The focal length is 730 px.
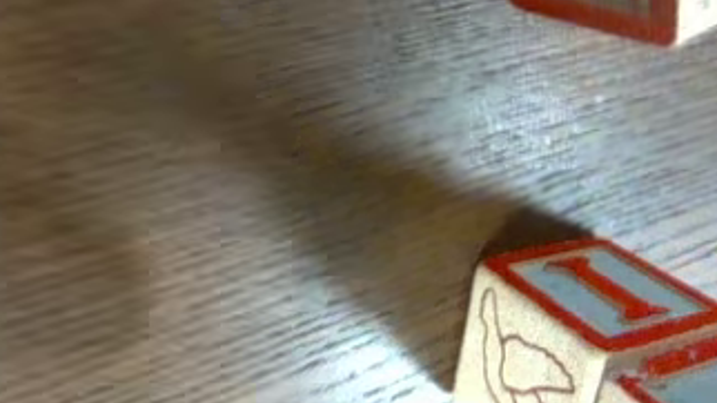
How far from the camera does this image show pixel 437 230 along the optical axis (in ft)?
0.395

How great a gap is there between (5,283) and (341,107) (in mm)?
50

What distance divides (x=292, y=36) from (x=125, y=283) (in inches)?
1.58

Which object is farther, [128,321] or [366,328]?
[366,328]

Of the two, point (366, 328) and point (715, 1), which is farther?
point (366, 328)

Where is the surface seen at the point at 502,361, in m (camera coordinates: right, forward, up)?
(0.024, 0.124, -0.027)

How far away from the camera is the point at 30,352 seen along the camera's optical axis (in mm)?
93

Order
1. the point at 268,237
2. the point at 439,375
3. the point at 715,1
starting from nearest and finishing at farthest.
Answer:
1. the point at 715,1
2. the point at 268,237
3. the point at 439,375

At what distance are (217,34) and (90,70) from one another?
16mm

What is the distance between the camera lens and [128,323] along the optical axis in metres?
0.099

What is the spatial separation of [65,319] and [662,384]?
0.082 meters

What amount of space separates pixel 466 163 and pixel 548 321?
0.090 ft

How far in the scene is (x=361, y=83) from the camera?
0.335 feet

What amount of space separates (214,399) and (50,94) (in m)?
0.055

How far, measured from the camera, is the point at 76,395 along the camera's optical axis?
99 millimetres

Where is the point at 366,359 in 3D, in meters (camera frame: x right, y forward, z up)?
(0.001, 0.125, -0.027)

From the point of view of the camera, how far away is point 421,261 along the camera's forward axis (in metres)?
0.122

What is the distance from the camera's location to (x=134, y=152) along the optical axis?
3.53 inches

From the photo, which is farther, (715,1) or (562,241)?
(562,241)

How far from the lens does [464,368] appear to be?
0.134 metres

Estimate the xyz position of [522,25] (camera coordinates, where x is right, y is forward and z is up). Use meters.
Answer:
(0.024, 0.112, 0.026)

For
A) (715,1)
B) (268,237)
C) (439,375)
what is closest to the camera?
(715,1)

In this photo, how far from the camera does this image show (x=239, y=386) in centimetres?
11.3
